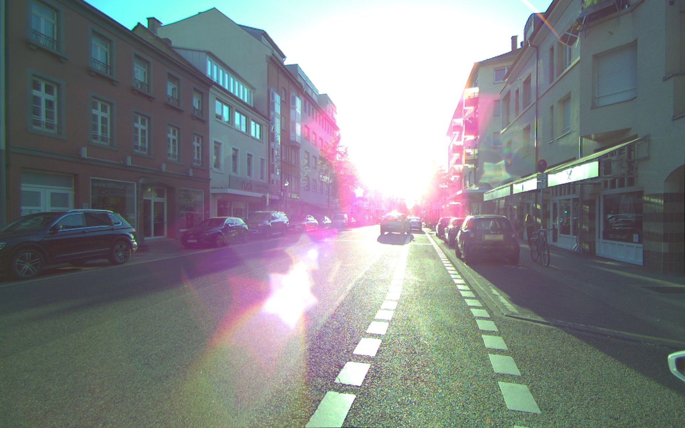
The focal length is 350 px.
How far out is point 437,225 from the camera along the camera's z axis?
967 inches

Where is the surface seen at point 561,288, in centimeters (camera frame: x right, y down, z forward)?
(448, 143, 728)

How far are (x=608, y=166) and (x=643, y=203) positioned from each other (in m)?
1.56

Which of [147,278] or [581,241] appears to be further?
[581,241]

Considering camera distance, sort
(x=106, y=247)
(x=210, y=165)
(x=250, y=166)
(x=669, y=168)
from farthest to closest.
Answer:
1. (x=250, y=166)
2. (x=210, y=165)
3. (x=106, y=247)
4. (x=669, y=168)

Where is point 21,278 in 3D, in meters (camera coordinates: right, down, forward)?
(-7.26, 1.34, 7.89)

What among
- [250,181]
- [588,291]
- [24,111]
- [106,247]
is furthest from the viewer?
[250,181]

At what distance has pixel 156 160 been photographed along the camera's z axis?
18928 millimetres

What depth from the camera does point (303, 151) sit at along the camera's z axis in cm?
4487

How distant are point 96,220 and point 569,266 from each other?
1382 cm

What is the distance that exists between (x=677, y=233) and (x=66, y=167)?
67.8 ft

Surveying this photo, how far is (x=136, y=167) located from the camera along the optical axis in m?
17.6

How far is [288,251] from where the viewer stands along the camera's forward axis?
12643 millimetres

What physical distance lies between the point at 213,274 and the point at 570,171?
11378 mm

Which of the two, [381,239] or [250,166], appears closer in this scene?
[381,239]

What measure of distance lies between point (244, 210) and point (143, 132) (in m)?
11.3

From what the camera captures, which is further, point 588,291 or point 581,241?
point 581,241

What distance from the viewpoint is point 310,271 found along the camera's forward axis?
29.1 ft

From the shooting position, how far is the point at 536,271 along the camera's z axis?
9.23 metres

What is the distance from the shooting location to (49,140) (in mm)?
13384

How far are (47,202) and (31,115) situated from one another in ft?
10.4

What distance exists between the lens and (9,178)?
12039 mm

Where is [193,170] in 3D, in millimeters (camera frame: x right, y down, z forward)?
(-9559, -2782, 22161)
